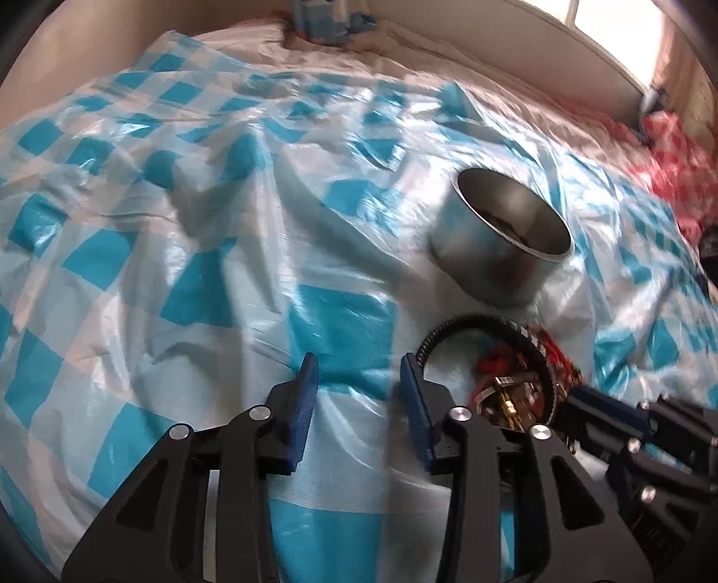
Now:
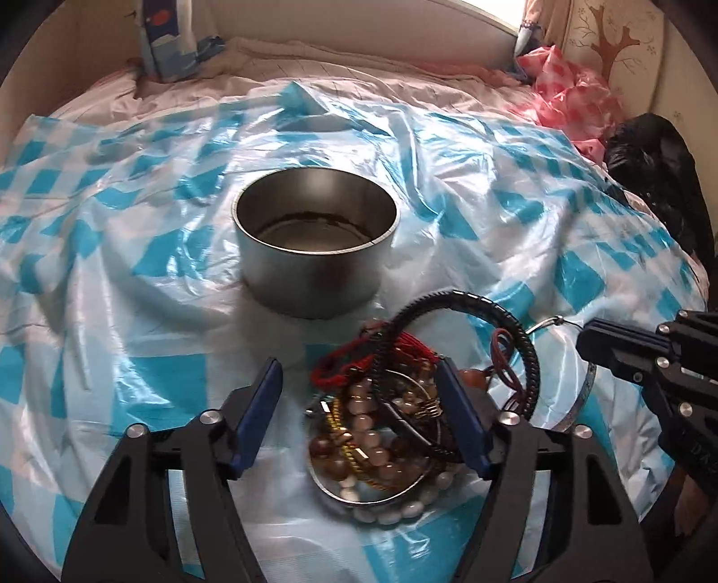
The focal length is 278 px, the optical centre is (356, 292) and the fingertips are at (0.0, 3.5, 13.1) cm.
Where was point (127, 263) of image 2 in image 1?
[312, 193]
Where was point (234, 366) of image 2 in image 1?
[423, 324]
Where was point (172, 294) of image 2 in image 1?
[370, 238]
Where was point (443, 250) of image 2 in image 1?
[586, 283]
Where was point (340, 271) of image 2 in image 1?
[524, 272]
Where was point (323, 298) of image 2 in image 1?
[502, 289]
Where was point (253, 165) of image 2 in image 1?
[428, 149]
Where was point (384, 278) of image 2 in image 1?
[540, 289]
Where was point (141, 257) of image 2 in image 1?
[326, 192]
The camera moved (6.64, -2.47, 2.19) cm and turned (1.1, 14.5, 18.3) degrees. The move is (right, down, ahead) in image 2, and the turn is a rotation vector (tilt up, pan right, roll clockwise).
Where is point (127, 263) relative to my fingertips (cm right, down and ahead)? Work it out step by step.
In image 1: (312, 193)
Lens distortion: too large to triangulate
Estimated depth ≈ 14.3 cm
Right of the camera ≈ -16.0 cm
Down from the camera ≈ -2.0 cm
From the fingertips = (right, down, depth) - fingertips = (-16.0, -2.0, 14.3) - (0.0, 3.5, 13.1) = (-16.0, -5.5, 1.2) cm
Between the fingers? no
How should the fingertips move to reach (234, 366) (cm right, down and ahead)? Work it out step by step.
In image 1: (423, 324)
Lens distortion: too large to triangulate
Estimated depth ≈ 13.0 cm
Right of the camera ≈ -6.4 cm
Down from the camera ≈ 3.9 cm
From the fingertips = (right, down, depth) - fingertips = (-6.4, 3.9, 13.0) - (0.0, 3.5, 13.1) = (-6.4, 0.4, -0.1) cm
Between the fingers? no
